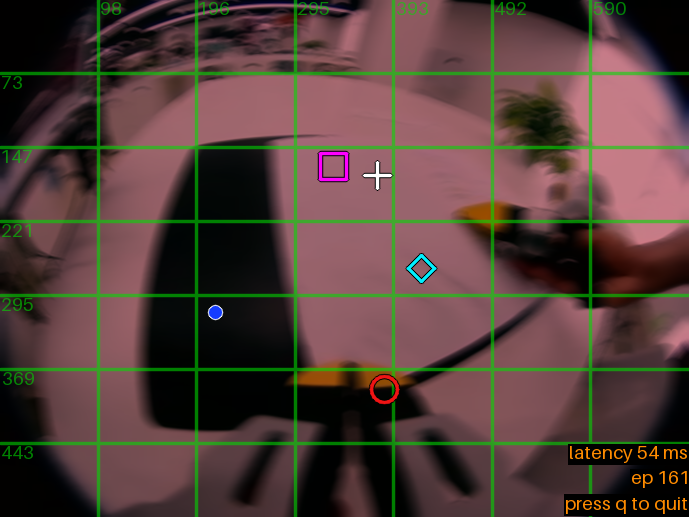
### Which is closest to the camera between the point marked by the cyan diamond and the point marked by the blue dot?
point marked by the blue dot

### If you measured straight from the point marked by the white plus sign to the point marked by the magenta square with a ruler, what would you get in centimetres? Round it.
5

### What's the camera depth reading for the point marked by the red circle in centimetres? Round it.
8

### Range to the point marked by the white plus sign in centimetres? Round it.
24

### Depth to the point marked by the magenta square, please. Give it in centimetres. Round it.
24

